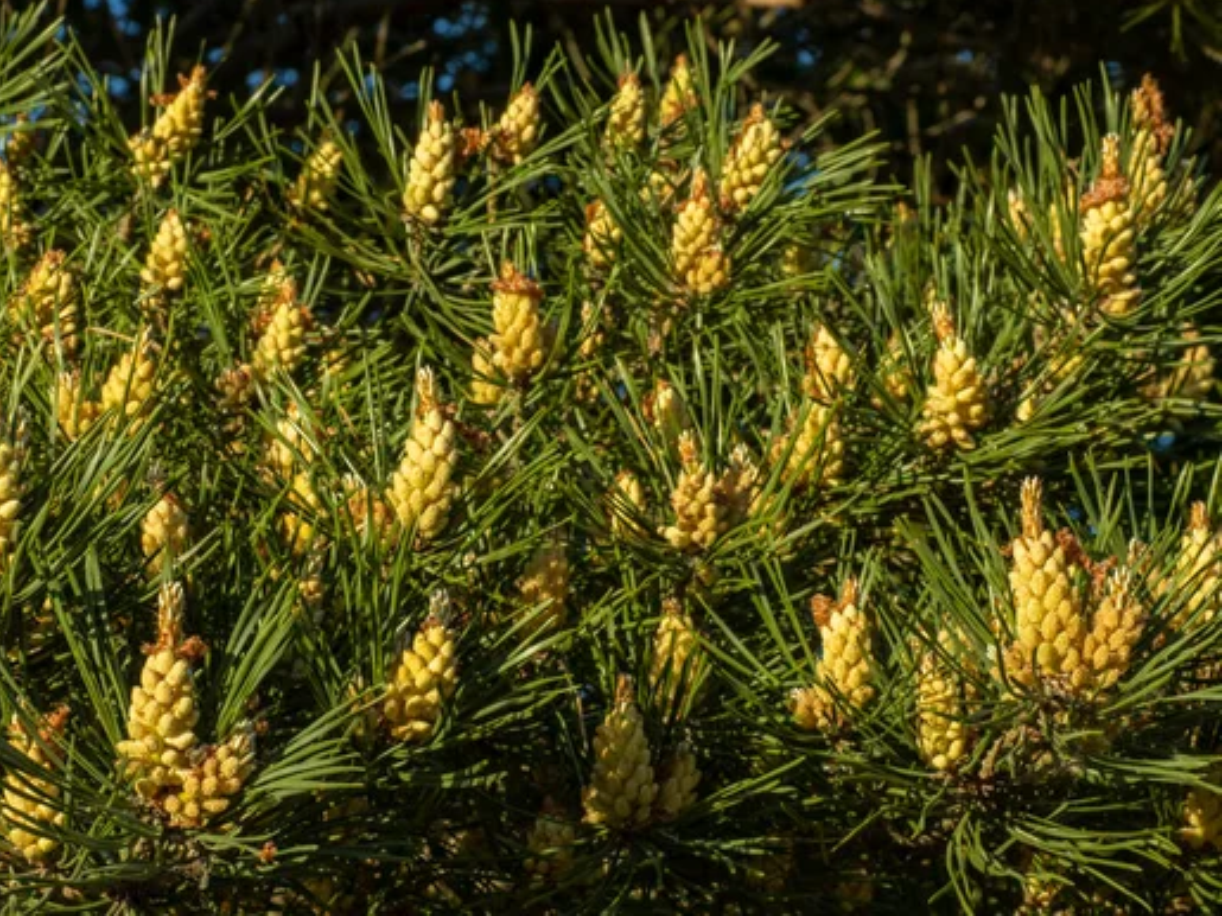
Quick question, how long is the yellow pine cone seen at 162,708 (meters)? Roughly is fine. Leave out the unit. 0.05
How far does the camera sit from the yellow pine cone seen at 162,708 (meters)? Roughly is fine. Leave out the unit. 0.82
